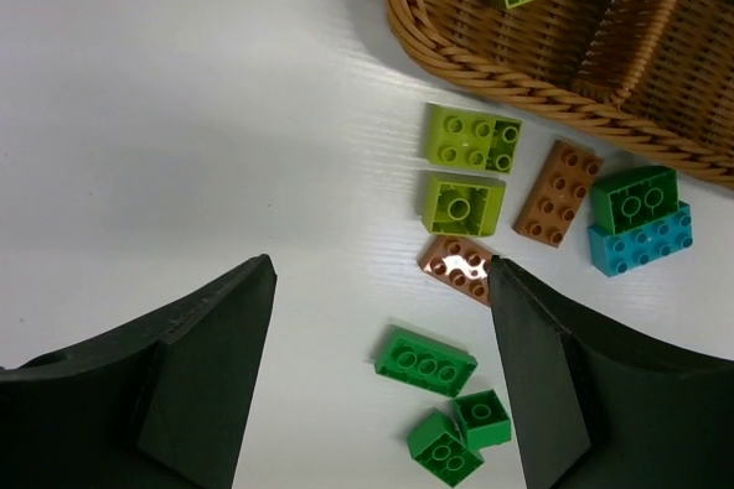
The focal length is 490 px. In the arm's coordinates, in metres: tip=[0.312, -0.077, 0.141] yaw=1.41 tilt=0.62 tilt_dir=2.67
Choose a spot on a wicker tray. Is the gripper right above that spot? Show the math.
Wicker tray: pixel (698, 105)
Where the gripper would land: (337, 173)
Gap right in the image ≈ 0.229 m
Gap up in the image ≈ 0.033 m
Image right, in the arm's axes = (cos(yaw), sin(yaw)) = (cos(1.41), sin(1.41)) = (0.160, 0.987)
Image up, in the arm's axes = (-sin(yaw), cos(yaw)) = (-0.987, 0.160)
Move = gap right × image right + gap up × image up = 0.229 × (0.160, 0.987) + 0.033 × (-0.987, 0.160) = (0.004, 0.231) m
New position = tip + move = (0.312, -0.077) + (0.004, 0.231) = (0.316, 0.154) m
Distance to move = √(0.004² + 0.231²) = 0.231 m
Lined up (within 0.02 m)? 0.231 ≥ 0.02, so no
